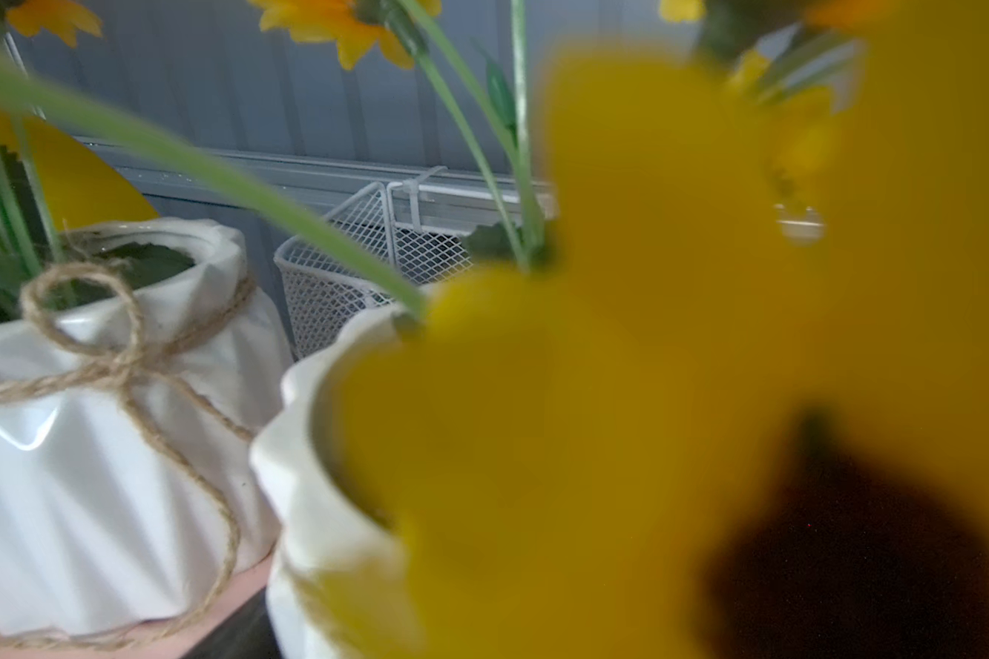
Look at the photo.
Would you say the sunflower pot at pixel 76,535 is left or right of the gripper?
Left
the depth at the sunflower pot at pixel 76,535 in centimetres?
11.8 centimetres
